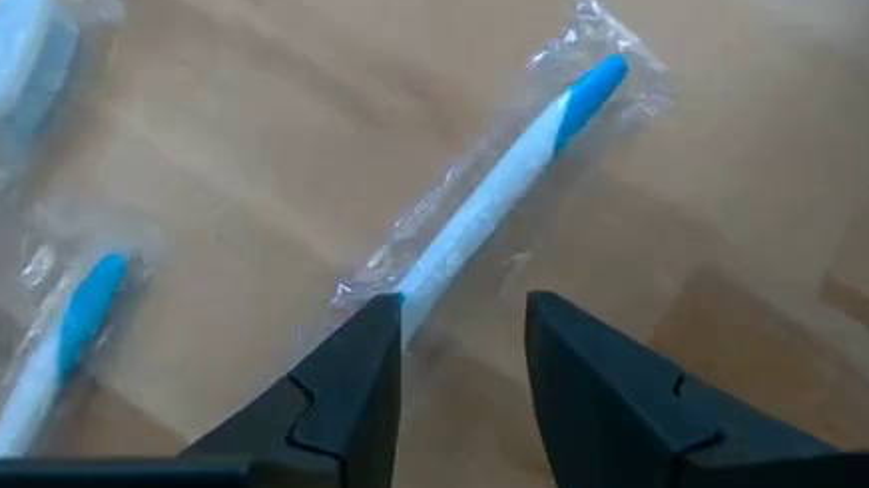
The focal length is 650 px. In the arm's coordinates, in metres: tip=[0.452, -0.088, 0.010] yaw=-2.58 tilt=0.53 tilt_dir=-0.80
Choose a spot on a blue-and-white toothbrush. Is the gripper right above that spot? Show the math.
Blue-and-white toothbrush: at (6, 82)
Spot straight below the gripper: (476, 313)
Gap right in the image: about -0.088 m
Gap up in the image: about 0.044 m
Image right, in the arm's axes = (cos(yaw), sin(yaw)) = (cos(-2.58), sin(-2.58)) = (-0.846, -0.533)
Image up, in the arm's axes = (-sin(yaw), cos(yaw)) = (0.533, -0.846)
Move = gap right * image right + gap up * image up = -0.088 * (-0.846, -0.533) + 0.044 * (0.533, -0.846) = (0.098, 0.010) m
Goal = tip + move = (0.452, -0.088) + (0.098, 0.010) = (0.550, -0.078) m
Distance to move = sqrt(0.098^2 + 0.010^2) = 0.099 m
Lined up (within 0.02 m)? 0.099 >= 0.02, so no
